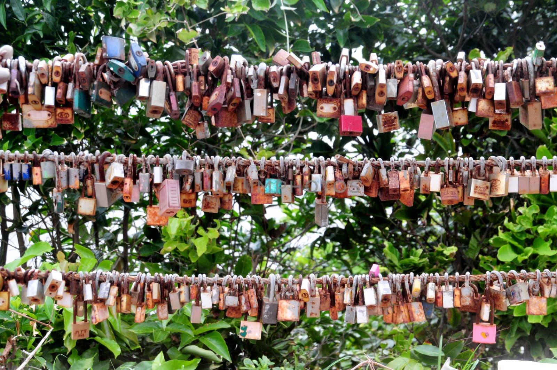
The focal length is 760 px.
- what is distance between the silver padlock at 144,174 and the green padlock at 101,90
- About 5.2 inches
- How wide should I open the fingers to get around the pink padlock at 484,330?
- About 1.4 inches
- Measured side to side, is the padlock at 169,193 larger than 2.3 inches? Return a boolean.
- False
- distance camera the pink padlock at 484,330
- About 44.7 inches
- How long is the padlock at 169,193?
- About 3.4 inches
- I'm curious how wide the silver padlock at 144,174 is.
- About 0.6 inches
